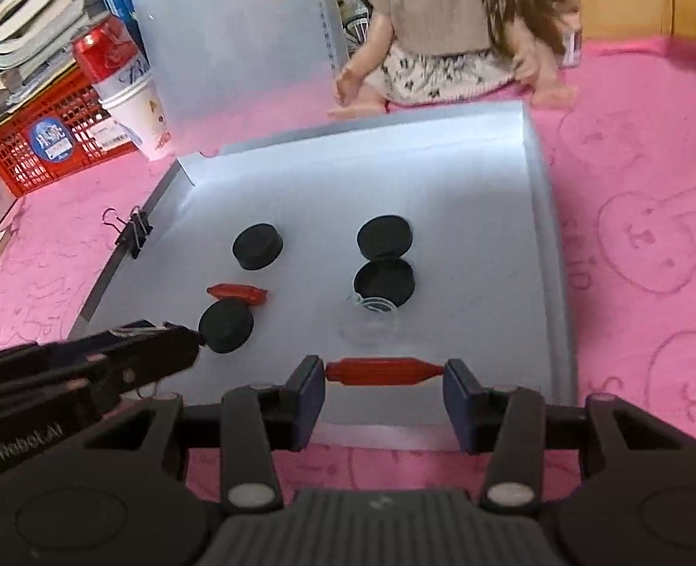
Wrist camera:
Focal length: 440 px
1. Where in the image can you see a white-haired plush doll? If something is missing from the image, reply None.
None
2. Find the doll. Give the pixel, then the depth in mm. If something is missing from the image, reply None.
(448, 12), 314 millimetres
